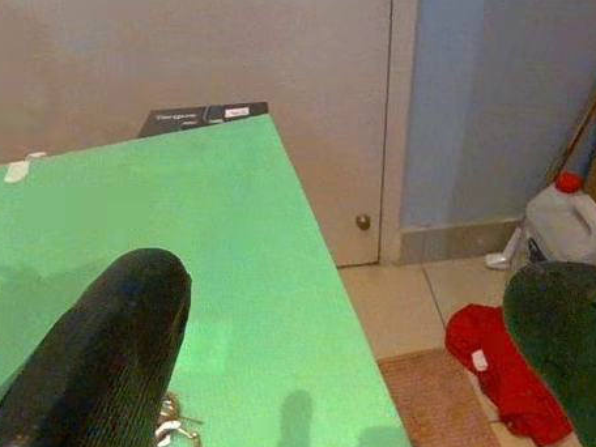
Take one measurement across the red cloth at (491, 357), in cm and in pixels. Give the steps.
Physical span ≈ 26.1 cm
Opposite edges: (462, 310), (545, 445)
Apparent span = √((545 - 462)² + (445 - 310)²) = 158 px
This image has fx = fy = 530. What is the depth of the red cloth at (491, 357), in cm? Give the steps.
Distance from the camera = focal length × physical span / apparent span = 530 × 26.1 / 158 = 87.6 cm
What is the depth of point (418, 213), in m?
1.046
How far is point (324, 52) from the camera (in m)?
0.837
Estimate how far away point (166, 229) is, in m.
0.416
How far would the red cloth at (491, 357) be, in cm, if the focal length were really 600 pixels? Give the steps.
Distance from the camera = focal length × physical span / apparent span = 600 × 26.1 / 158 = 99.1 cm
